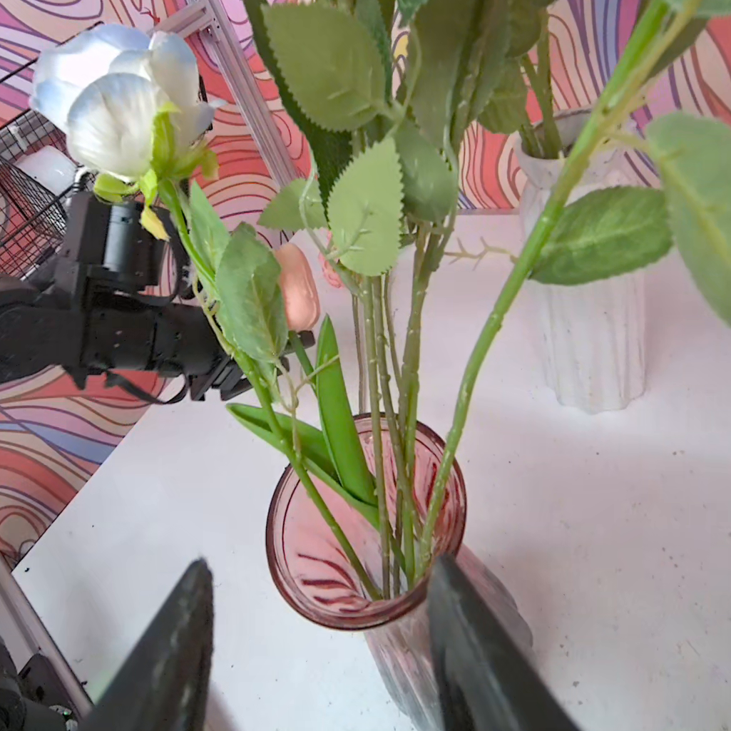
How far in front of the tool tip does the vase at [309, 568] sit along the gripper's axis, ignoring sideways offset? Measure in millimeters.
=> 93 millimeters
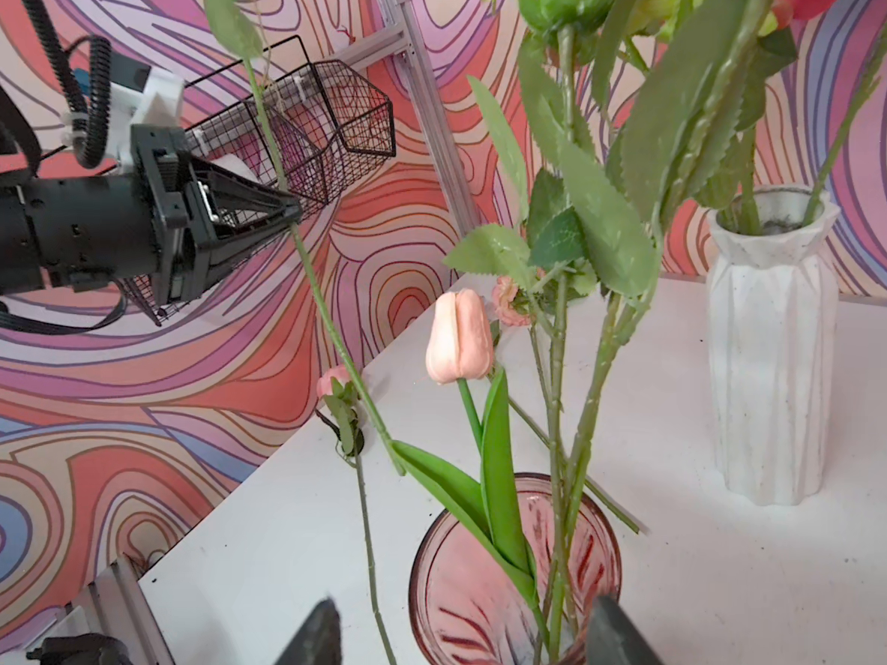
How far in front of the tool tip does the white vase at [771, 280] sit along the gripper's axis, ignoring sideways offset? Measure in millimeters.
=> 233 millimeters
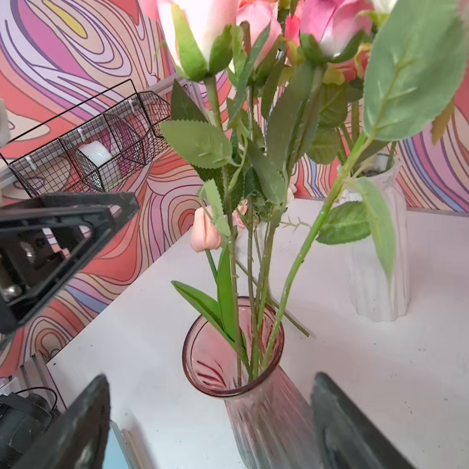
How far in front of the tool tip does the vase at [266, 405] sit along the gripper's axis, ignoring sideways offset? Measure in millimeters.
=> 108 millimeters
